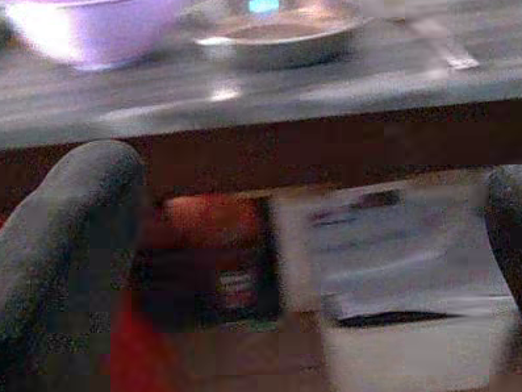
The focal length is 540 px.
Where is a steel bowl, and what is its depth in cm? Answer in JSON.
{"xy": [283, 28], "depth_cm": 47.8}
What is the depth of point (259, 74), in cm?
40.0
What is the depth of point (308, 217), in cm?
98.3
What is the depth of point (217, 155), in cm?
37.5
